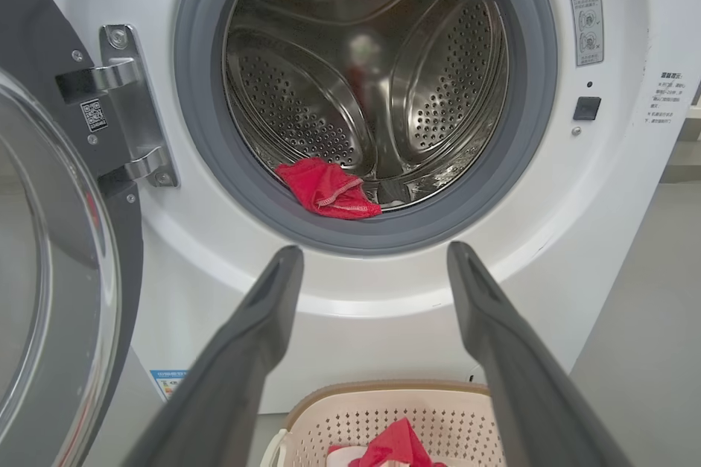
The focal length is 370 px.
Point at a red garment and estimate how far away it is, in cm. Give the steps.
Pixel: (325, 188)
Edges: (275, 172), (379, 206)
Size in the image = √((379 - 275)² + (206 - 172)²) = 109 px
Actual size ≈ 13.8 cm
Depth = focal length × actual size / size in the image = 370 × 13.8 / 109 = 46.8 cm
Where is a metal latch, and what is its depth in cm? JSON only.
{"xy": [120, 78], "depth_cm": 30.7}
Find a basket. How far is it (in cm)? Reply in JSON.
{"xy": [348, 412], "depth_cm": 52.4}
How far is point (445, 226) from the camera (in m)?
0.433
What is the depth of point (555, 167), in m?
0.393
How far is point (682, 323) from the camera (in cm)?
76.4
